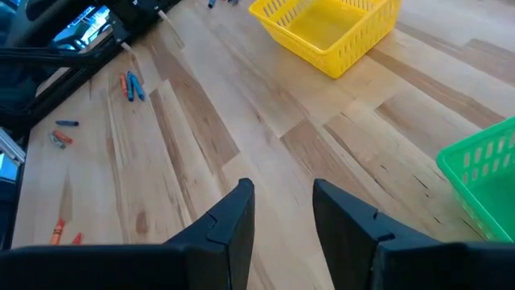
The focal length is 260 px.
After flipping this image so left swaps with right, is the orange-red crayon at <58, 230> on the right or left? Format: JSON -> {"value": "right"}
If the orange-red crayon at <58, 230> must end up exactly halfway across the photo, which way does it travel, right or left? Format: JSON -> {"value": "right"}
